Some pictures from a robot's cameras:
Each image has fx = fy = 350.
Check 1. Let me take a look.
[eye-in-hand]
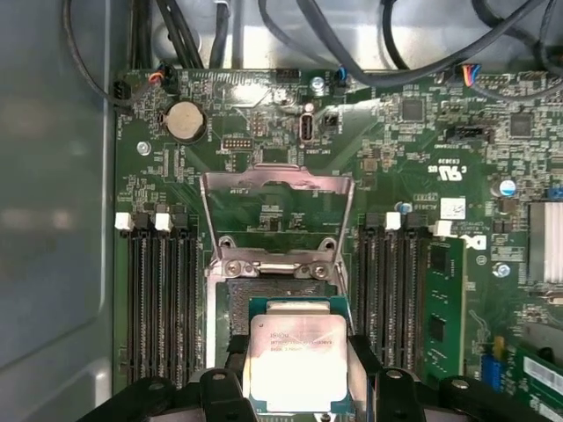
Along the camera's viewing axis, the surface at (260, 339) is 15.5 centimetres out.
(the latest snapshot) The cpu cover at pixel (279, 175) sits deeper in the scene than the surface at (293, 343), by 3.5 centimetres.
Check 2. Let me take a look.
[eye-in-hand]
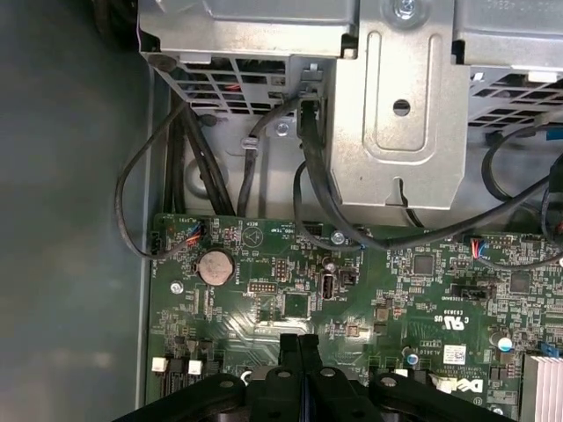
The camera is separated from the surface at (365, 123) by 12.4 centimetres.
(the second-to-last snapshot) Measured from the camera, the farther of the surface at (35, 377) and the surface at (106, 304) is the surface at (106, 304).
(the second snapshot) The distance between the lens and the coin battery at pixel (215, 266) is 20.2 centimetres.
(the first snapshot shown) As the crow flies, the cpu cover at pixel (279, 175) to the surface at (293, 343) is 8.5 centimetres.
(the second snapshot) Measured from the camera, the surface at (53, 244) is 12.2 centimetres away.
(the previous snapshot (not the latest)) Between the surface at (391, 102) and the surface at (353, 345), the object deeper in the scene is the surface at (391, 102).
